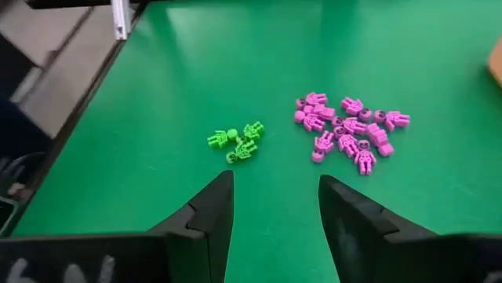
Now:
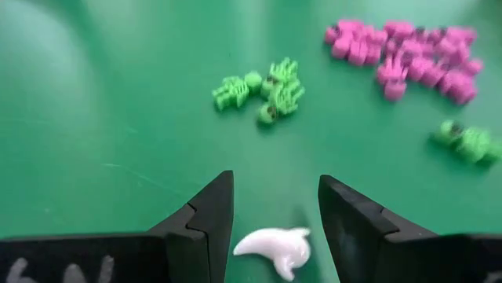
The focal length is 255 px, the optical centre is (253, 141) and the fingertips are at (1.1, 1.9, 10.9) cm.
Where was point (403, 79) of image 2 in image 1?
[325, 150]
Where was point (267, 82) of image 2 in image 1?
[238, 137]
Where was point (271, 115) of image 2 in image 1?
[231, 159]
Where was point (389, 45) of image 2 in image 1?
[333, 120]
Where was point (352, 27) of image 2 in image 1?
[315, 102]
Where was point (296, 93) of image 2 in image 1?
[250, 148]
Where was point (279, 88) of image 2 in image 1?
[241, 144]
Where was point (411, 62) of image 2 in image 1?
[340, 137]
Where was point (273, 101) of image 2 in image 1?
[235, 151]
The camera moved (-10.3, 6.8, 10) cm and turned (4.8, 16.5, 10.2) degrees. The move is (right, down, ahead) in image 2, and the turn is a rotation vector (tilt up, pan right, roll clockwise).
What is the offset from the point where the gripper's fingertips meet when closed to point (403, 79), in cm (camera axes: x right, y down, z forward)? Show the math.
Match in image 1: (325, 150)
Lens distortion: small
Without the rotation = (325, 150) rotated by (-4.8, -16.5, -10.2) degrees = (253, 165)
Disparity in x = 253 - 403 = -150 px
Pixels from centre = 253 - 253 = 0 px
Depth = (focal length × move right - pixels from centre × move ahead) / disparity = (255 × (-10.3) - 0 × 10) / (-150) = (-2626.5 - 0) / (-150) = -2626.5 / (-150) = 17.5 cm
Right of the camera = (x - centre x) × depth / focal length = (403 - 253) × 17.5 / 255 = 10.3 cm
Down from the camera = (y - centre y) × depth / focal length = (79 - 141) × 17.5 / 255 = -4.3 cm
Offset = (right, down, depth) - fingertips = (10.3, -4.3, 17.5) - (1.1, 1.9, 10.9) = (9.2, -6.2, 6.6) cm
Between the fingers? no
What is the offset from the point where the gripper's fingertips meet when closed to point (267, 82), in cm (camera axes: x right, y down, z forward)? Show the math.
Match in image 1: (238, 137)
Lens distortion: small
Without the rotation = (238, 137) rotated by (-4.8, -16.5, -10.2) degrees = (163, 169)
Disparity in x = 163 - 267 = -104 px
Pixels from centre = 163 - 253 = -90 px
Depth = (focal length × move right - pixels from centre × move ahead) / disparity = (255 × (-10.3) - (-90) × 10) / (-104) = (-2626.5 - (-900)) / (-104) = -1726.5 / (-104) = 16.6 cm
Right of the camera = (x - centre x) × depth / focal length = (267 - 253) × 16.6 / 255 = 0.9 cm
Down from the camera = (y - centre y) × depth / focal length = (82 - 141) × 16.6 / 255 = -3.8 cm
Offset = (right, down, depth) - fingertips = (0.9, -3.8, 16.6) - (1.1, 1.9, 10.9) = (-0.2, -5.7, 5.7) cm
Between the fingers? no
